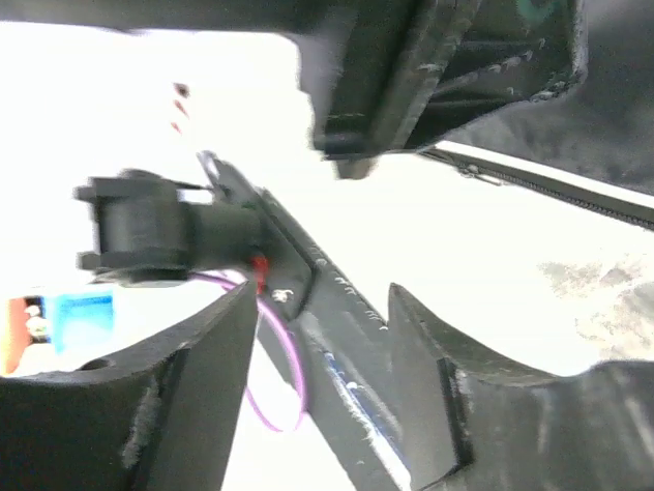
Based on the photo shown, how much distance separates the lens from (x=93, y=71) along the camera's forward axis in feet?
1.66

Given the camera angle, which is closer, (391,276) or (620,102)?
(620,102)

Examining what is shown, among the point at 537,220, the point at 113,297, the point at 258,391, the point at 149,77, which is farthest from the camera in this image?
the point at 113,297

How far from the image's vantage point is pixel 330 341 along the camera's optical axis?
1.011 ft

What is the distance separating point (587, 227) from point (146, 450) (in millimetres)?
180

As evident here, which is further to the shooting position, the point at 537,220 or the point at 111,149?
the point at 111,149

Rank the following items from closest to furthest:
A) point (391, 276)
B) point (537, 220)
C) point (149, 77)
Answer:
point (537, 220) → point (391, 276) → point (149, 77)

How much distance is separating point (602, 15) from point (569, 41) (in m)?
0.08

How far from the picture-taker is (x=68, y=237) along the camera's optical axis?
274mm

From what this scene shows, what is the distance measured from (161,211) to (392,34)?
26.5 cm

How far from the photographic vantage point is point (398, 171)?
0.828 feet

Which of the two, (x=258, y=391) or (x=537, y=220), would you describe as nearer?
(x=537, y=220)

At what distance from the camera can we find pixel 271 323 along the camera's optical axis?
369mm

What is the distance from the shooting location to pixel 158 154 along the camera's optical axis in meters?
0.61

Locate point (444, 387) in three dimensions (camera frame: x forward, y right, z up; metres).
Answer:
(0.073, 0.021, -0.026)

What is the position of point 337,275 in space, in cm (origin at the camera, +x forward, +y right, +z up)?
(30.1, 0.8, -2.2)

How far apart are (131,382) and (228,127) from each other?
413 millimetres

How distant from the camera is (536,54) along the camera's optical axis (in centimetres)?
11.1

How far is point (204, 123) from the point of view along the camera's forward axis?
492 mm

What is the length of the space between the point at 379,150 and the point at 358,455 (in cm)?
24.9

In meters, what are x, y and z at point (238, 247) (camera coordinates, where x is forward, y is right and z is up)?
(0.360, -0.078, -0.001)

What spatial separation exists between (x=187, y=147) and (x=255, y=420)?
346 mm

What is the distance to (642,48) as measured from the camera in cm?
15.3
